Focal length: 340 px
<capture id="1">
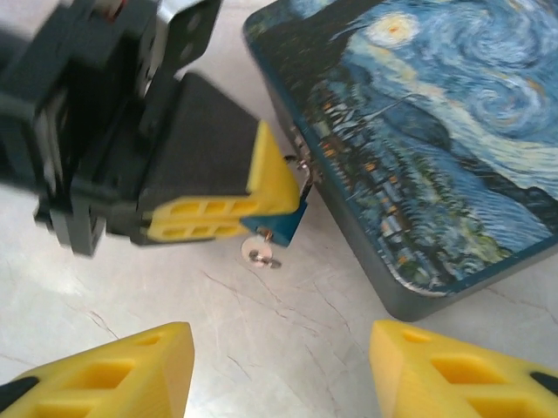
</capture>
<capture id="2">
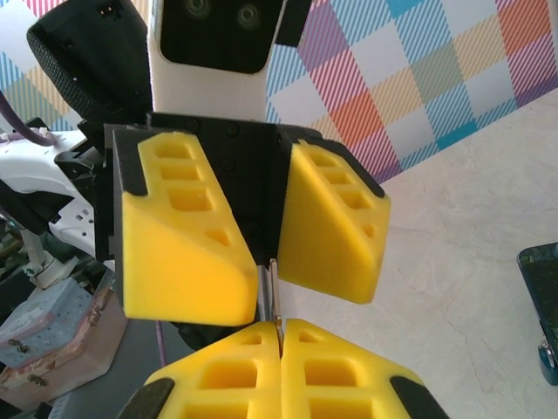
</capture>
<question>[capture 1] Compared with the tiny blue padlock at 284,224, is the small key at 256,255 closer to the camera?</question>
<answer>nope</answer>
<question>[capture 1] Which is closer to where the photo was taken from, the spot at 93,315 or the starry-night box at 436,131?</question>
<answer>The starry-night box at 436,131 is nearer the lens.</answer>
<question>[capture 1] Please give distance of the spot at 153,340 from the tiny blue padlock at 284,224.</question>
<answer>roughly 8.4 centimeters</answer>
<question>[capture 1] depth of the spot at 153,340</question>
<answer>The depth is 8.1 centimeters.</answer>
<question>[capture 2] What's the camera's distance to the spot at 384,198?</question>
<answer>11.3 centimeters from the camera.</answer>
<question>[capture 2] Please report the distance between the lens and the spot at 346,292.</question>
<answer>Close to 10.3 centimeters.</answer>
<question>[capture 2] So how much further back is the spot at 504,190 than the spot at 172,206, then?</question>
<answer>By about 41.8 centimeters.</answer>
